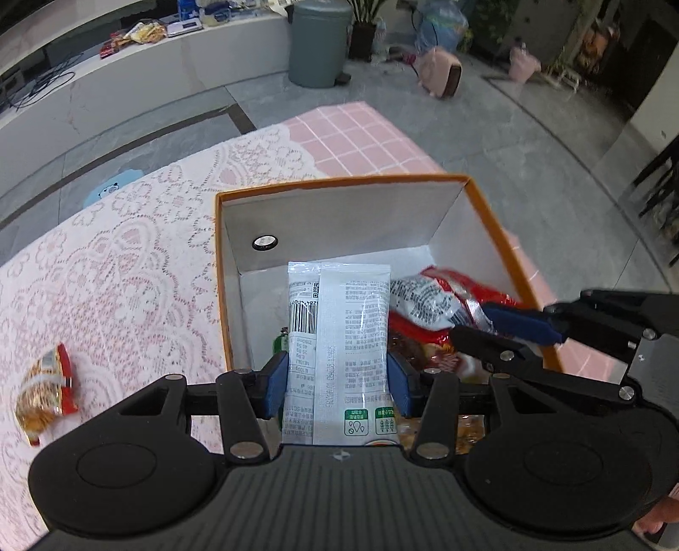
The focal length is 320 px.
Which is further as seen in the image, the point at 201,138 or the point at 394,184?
the point at 201,138

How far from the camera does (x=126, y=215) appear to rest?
0.313 m

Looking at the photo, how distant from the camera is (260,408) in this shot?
0.310 feet

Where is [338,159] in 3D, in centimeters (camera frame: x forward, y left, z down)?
(39.2, 0.3, -16.1)

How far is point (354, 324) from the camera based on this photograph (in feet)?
0.478

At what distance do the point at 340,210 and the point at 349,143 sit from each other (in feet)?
0.688

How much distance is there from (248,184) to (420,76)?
1.428 m

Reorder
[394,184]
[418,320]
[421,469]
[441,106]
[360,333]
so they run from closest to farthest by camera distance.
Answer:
[421,469] → [360,333] → [418,320] → [394,184] → [441,106]

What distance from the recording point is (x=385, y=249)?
0.328 metres

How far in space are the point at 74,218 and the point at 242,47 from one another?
1.149 m

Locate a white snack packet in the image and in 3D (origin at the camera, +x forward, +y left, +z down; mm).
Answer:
(339, 339), at (143, 1, 26)

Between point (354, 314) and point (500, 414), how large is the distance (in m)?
0.089

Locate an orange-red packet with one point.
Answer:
(424,352)

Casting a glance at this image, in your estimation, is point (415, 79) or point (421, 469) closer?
point (421, 469)

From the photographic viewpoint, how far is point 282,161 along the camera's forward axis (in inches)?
14.86

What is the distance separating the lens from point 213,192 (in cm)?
34.2

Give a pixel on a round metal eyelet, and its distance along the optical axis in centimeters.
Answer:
[265, 242], 26.2 centimeters

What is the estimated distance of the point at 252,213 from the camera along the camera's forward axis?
0.730ft

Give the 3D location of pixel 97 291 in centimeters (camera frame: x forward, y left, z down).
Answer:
(26.6, 26.2, 1.0)

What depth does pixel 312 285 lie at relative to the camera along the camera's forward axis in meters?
0.152
